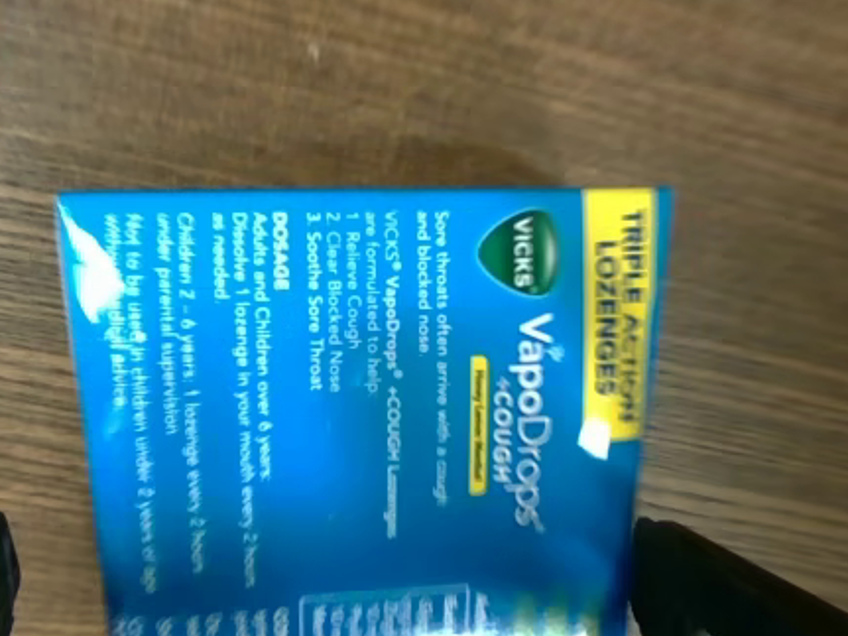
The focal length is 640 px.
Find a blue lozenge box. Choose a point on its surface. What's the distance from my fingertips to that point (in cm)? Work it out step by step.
Where the fingertips would meet: pixel (337, 547), depth: about 9.5 cm
Blue lozenge box: pixel (364, 353), depth: about 8.4 cm
Forward = object depth - fingertip depth = 8.4 - 9.5 = -1.1 cm
Right of the fingertips: about 0.4 cm
Down from the fingertips: about -2.9 cm
Total distance = sqrt(forward^2 + right^2 + down^2) = sqrt((-1.1)^2 + 0.4^2 + (-2.9)^2) = 3.1 cm
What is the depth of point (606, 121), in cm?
11.5
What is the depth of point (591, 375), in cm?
8.8
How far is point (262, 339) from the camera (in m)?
0.08
